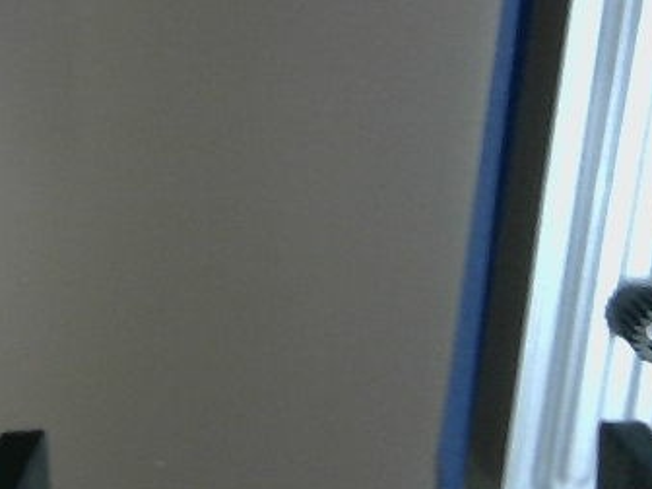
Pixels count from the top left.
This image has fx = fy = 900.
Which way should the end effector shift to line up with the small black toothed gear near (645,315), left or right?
The small black toothed gear near (645,315)? right.
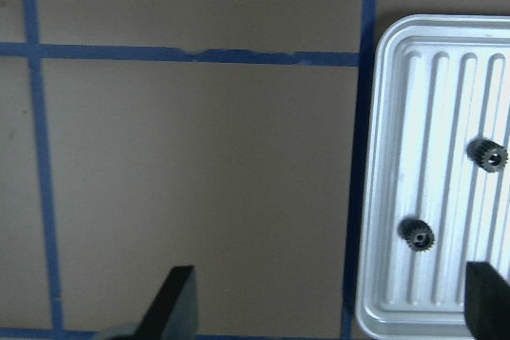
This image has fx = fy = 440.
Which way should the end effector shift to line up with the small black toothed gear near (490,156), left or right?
The small black toothed gear near (490,156)? right.
